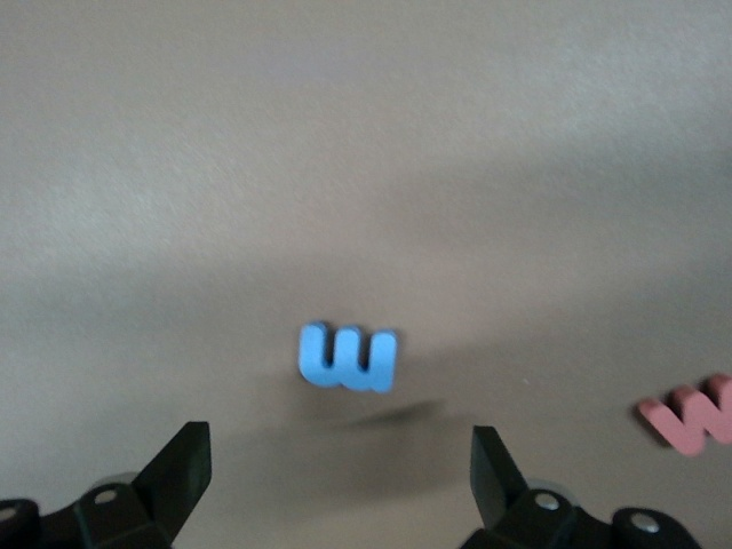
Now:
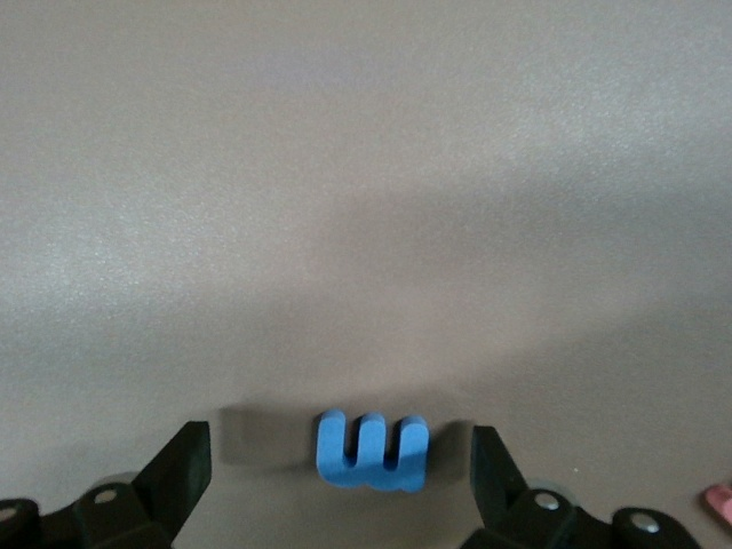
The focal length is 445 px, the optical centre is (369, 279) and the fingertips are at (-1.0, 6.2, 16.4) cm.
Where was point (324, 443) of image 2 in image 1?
[305, 347]
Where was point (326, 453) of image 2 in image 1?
[307, 356]
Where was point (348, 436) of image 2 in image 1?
[326, 341]
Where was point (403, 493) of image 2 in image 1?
[374, 393]
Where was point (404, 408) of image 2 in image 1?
[377, 321]
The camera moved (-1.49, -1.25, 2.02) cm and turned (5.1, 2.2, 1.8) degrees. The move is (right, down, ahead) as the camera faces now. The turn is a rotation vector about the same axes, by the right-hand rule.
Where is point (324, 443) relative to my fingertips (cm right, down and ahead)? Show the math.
Match in image 1: (305, 347)
Lens distortion: small
Without the rotation = (305, 347) rotated by (-5.1, -2.2, -1.8) degrees = (289, 391)
Disparity in y = 391 - 443 = -52 px
Pixels from centre = 391 - 279 = 112 px
Depth = (focal length * move down - pixels from centre * move ahead) / disparity = (445 * (-1.25) - 112 * 2.02) / (-52) = (-556.25 - 226.24) / (-52) = -782.49 / (-52) = 15.0 cm
Right of the camera = (x - centre x) * depth / focal length = (324 - 369) * 15.0 / 445 = -1.5 cm
Down from the camera = (y - centre y) * depth / focal length = (443 - 279) * 15.0 / 445 = 5.5 cm
Offset = (right, down, depth) - fingertips = (-1.5, 5.5, 15.0) - (-1.0, 6.2, 16.4) = (-0.5, -0.7, -1.4) cm
Would closing now pinch that exact spot? yes
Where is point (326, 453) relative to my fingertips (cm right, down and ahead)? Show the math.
Match in image 1: (307, 356)
Lens distortion: small
Without the rotation = (307, 356) rotated by (-5.1, -2.2, -1.8) degrees = (291, 400)
Disparity in y = 400 - 453 = -53 px
Pixels from centre = 400 - 279 = 121 px
Depth = (focal length * move down - pixels from centre * move ahead) / disparity = (445 * (-1.25) - 121 * 2.02) / (-53) = (-556.25 - 244.42) / (-53) = -800.67 / (-53) = 15.1 cm
Right of the camera = (x - centre x) * depth / focal length = (326 - 369) * 15.1 / 445 = -1.5 cm
Down from the camera = (y - centre y) * depth / focal length = (453 - 279) * 15.1 / 445 = 5.9 cm
Offset = (right, down, depth) - fingertips = (-1.5, 5.9, 15.1) - (-1.0, 6.2, 16.4) = (-0.5, -0.3, -1.3) cm
Would closing now pinch that exact spot? yes
